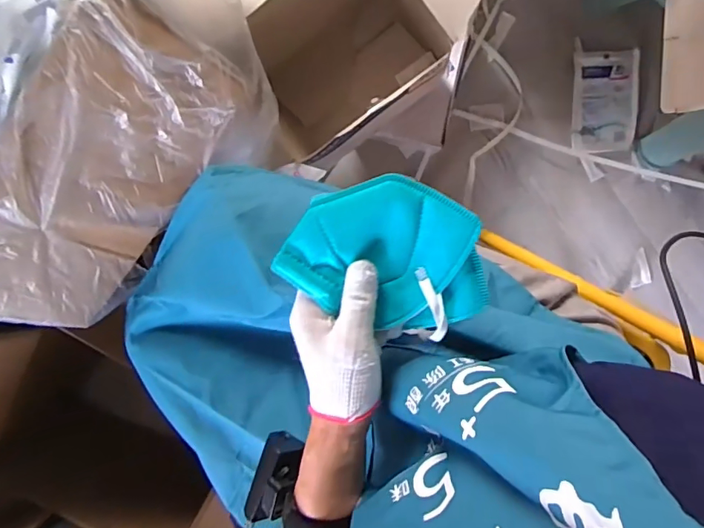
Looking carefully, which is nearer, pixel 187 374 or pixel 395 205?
pixel 395 205

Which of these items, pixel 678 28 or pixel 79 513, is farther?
pixel 79 513

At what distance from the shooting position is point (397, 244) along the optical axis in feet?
1.12

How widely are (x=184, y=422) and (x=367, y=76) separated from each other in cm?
60.5

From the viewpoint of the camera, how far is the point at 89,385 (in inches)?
32.03

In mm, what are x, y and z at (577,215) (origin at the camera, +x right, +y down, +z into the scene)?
(476, -102, 998)

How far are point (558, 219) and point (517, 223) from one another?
0.09 metres

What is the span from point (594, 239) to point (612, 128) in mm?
227

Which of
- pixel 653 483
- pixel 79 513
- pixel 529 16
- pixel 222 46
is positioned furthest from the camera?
pixel 529 16

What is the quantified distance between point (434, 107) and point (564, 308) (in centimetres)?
45.0

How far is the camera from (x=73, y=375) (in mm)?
788

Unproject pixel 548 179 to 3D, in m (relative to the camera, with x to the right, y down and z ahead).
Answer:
(0.409, -0.176, 0.986)

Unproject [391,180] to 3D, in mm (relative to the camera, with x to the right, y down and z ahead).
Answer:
(28, -57, 333)

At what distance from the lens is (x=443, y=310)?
0.34 meters

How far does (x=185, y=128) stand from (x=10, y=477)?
0.62 meters

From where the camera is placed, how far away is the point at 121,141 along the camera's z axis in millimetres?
541

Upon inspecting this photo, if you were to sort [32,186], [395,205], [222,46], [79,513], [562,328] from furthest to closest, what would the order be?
[79,513] > [222,46] > [32,186] > [562,328] > [395,205]

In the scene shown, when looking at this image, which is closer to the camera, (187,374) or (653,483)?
(653,483)

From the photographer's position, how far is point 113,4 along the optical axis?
1.538 ft

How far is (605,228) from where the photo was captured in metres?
0.99

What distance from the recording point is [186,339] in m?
0.56

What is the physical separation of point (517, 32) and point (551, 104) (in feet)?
0.52

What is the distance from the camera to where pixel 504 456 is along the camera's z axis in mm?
254
